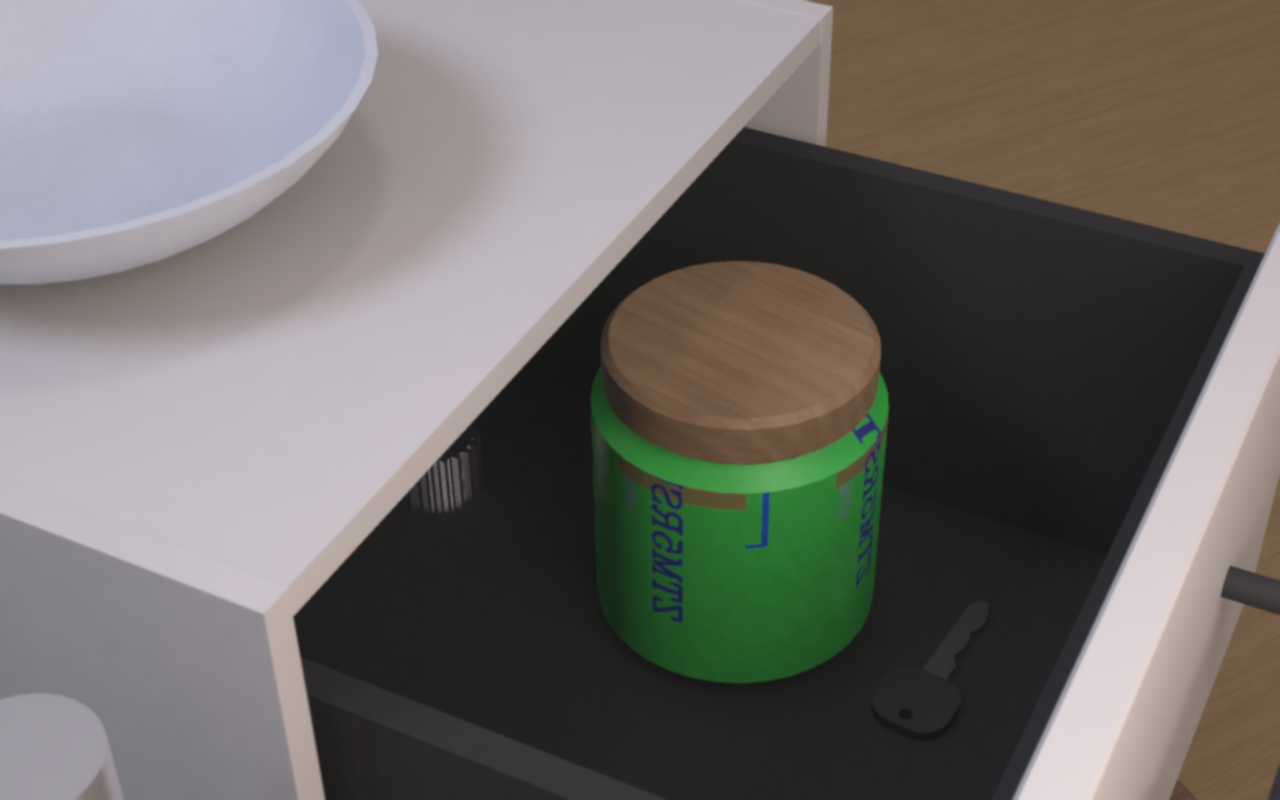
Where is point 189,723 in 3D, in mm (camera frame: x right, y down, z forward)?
(-90, 64, 385)

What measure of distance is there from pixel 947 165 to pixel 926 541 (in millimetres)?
1703

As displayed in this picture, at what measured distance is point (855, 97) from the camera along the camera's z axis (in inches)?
92.83

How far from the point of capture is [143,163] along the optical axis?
0.468m

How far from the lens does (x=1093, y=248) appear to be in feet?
1.691

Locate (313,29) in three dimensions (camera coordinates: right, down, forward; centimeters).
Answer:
(-8.1, -9.2, 48.0)

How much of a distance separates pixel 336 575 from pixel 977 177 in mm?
1734

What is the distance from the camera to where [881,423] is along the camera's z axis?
1.653 feet

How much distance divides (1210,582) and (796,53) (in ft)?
0.602

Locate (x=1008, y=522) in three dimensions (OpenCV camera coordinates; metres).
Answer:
(0.111, 0.037, 0.583)

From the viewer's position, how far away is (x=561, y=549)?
1.896ft

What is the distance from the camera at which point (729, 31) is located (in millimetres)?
526

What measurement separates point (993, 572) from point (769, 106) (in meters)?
0.151

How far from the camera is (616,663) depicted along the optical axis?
54.1cm

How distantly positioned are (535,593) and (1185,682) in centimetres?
19.7

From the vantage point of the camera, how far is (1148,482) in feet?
1.414

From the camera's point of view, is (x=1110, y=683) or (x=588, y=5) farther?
(x=588, y=5)

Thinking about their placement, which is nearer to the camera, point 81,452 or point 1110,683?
point 1110,683

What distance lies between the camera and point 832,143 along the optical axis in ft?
7.457

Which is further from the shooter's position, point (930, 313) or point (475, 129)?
point (930, 313)

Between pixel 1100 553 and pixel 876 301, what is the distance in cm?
10.2

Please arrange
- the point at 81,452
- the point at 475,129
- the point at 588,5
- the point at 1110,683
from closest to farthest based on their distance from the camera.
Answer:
the point at 1110,683 < the point at 81,452 < the point at 475,129 < the point at 588,5

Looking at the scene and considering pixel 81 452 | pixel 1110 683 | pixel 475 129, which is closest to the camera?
pixel 1110 683
